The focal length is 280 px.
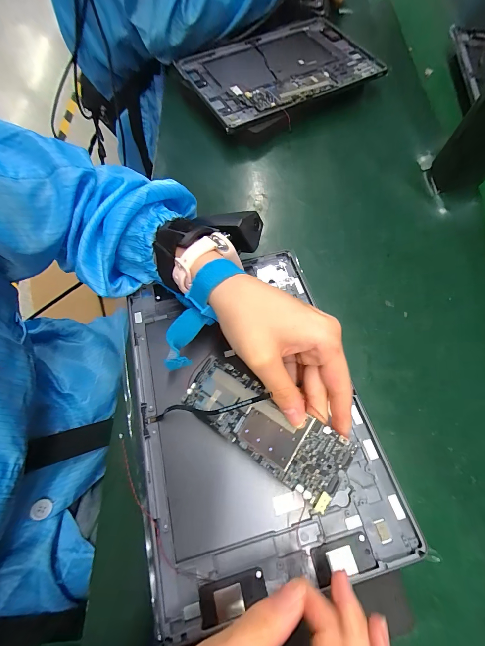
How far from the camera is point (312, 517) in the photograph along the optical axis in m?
0.19

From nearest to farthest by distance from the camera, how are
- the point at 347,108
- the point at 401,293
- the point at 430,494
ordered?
the point at 430,494, the point at 401,293, the point at 347,108

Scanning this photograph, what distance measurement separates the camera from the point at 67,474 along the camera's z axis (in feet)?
1.11

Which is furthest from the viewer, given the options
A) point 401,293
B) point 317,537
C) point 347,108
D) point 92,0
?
point 92,0

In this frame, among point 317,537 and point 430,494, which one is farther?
point 430,494

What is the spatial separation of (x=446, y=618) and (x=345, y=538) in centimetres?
10.3

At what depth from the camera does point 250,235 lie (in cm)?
24.8

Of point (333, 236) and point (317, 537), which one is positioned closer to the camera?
point (317, 537)

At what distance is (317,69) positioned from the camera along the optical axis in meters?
0.39

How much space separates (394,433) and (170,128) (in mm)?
647

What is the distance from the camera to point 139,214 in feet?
0.76

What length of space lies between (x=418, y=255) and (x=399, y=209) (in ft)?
0.20

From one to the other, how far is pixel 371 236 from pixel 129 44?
521mm

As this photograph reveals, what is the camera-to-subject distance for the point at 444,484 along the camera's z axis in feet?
0.76

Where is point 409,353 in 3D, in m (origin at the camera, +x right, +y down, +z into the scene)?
(0.158, 0.029, 0.269)

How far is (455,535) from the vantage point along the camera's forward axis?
215mm

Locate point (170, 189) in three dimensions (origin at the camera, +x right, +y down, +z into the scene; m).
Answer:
(-0.060, -0.113, 0.240)

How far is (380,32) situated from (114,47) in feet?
1.66

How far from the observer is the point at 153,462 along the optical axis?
0.21 m

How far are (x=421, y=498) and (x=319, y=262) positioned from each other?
22.9 centimetres

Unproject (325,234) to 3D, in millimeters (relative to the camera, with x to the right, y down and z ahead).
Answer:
(93, -98, 316)

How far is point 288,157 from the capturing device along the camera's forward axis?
14.21 inches

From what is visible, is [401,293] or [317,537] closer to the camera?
[317,537]
